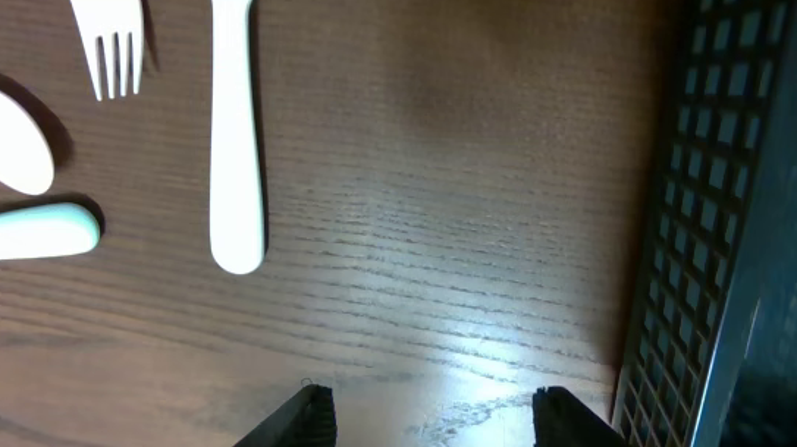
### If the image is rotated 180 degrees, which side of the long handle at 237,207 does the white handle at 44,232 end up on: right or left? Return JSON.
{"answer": "right"}

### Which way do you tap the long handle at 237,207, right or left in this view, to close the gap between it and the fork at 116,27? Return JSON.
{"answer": "left"}

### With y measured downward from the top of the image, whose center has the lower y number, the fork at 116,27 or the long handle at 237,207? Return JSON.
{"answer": "the fork"}

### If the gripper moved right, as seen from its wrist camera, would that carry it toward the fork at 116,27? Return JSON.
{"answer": "no"}

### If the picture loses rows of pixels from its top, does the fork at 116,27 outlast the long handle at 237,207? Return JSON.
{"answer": "no"}

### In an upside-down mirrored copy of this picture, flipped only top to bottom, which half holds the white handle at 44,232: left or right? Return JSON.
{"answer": "left"}

